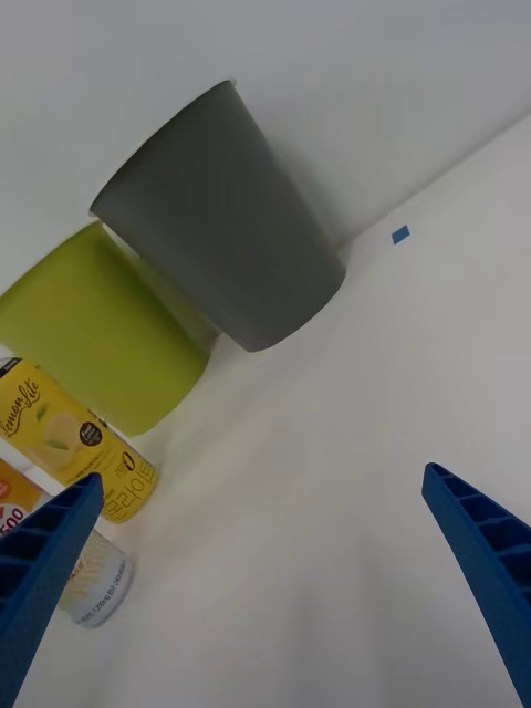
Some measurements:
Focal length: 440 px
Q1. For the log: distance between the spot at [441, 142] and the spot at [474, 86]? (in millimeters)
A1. 62 millimeters.

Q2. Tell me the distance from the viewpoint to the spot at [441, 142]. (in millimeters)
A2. 521 millimeters.

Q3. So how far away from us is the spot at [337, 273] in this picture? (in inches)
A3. 18.9 inches.

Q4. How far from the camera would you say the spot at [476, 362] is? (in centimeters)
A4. 24.0 centimeters.

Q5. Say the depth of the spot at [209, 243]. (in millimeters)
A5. 420 millimeters.

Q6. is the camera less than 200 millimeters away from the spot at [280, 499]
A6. Nope.

